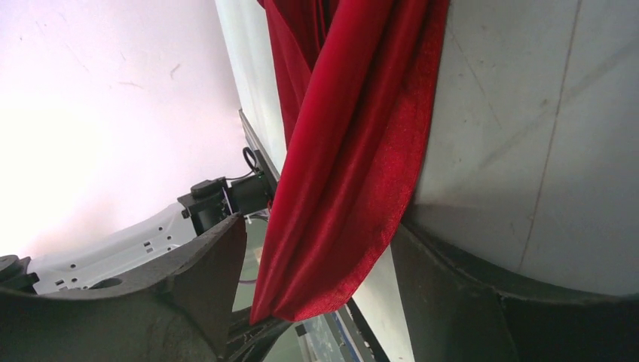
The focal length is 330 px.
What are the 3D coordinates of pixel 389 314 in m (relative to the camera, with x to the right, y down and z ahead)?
(0.042, 0.083, 0.202)

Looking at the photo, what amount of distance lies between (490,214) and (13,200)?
37.21 inches

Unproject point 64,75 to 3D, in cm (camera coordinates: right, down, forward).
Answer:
(-50.7, -20.9, 63.2)

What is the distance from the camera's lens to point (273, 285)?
6.62 inches

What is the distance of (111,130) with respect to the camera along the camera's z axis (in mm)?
712

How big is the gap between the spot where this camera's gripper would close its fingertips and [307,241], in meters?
0.012

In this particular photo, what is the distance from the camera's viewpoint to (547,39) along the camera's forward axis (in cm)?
6.3

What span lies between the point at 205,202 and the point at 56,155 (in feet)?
1.449

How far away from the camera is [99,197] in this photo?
767 millimetres

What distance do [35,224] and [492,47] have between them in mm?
974

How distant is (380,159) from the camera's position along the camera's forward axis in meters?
0.122

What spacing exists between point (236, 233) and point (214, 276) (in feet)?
0.092

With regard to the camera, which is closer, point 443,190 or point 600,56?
point 600,56

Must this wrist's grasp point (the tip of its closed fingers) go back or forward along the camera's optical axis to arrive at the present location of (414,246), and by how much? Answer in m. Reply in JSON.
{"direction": "back", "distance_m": 0.038}

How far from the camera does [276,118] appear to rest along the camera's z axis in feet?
1.185

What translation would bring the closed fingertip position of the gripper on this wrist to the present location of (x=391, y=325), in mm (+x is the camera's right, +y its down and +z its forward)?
(45, 74, 55)

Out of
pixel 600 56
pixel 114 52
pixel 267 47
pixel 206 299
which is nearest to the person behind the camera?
pixel 600 56

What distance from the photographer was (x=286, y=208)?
0.138m

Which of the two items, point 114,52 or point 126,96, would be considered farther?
point 126,96

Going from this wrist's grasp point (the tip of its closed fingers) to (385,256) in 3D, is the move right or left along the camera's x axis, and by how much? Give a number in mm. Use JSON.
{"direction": "right", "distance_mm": 36}

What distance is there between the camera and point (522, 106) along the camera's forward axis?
73 mm

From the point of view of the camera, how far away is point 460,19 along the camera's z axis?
82 millimetres

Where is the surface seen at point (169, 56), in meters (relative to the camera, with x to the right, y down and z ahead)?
(-0.325, -0.264, 0.685)

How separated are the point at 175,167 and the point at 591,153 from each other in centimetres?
85.1

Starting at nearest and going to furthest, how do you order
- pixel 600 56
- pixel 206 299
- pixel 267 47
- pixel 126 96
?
1. pixel 600 56
2. pixel 206 299
3. pixel 267 47
4. pixel 126 96

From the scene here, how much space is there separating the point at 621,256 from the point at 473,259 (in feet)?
0.112
